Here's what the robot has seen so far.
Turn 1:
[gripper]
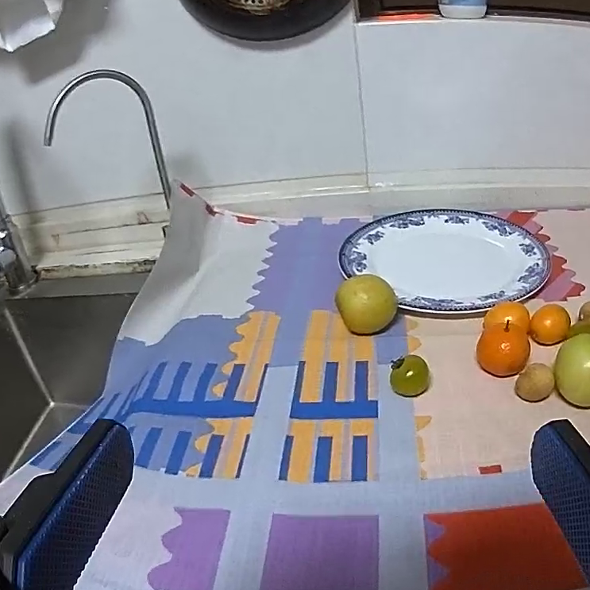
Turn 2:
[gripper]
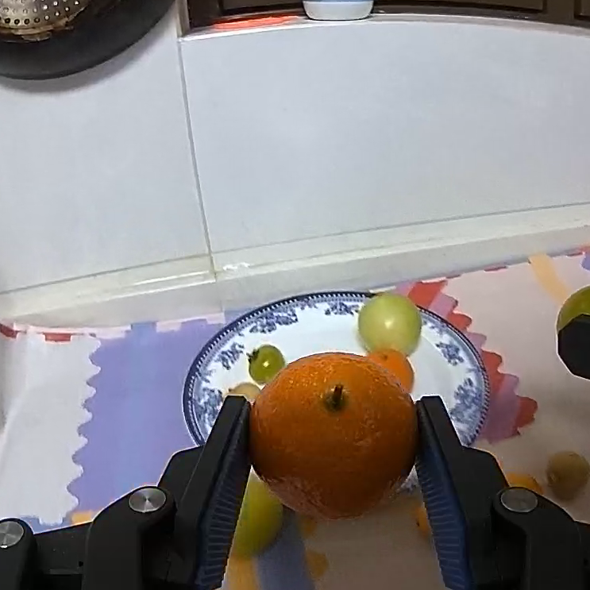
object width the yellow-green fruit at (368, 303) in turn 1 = 4.8 cm
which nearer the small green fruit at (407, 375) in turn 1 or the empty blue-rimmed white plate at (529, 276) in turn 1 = the small green fruit
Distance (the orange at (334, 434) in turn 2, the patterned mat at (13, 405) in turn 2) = 36.7 cm
